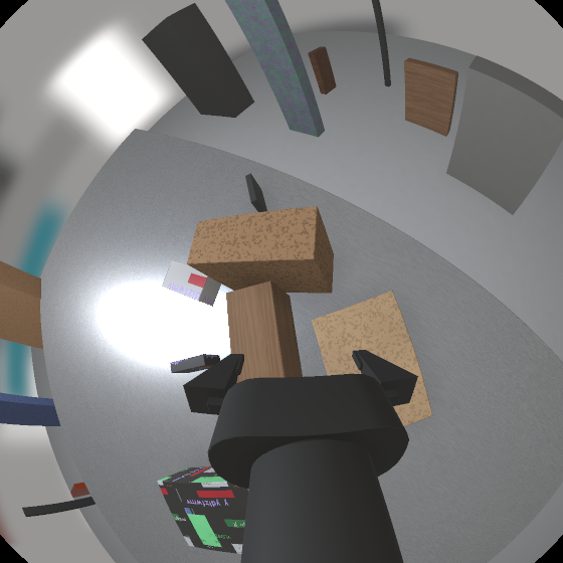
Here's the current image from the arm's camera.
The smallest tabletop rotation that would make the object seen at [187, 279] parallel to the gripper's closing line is 21 degrees.
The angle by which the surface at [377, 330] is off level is 0 degrees.
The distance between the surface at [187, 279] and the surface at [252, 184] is 7 inches.
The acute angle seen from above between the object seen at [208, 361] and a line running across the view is 15 degrees.
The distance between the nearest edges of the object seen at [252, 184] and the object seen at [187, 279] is 5 inches.
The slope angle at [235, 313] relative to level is 0 degrees.
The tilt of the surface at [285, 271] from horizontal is 90 degrees.
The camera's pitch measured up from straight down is 27 degrees.
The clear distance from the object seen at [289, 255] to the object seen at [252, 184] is 3 inches.
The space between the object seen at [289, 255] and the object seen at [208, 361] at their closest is 4 inches.
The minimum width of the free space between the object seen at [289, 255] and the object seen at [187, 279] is 1 inch.
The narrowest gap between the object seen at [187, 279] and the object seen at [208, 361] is 3 inches.
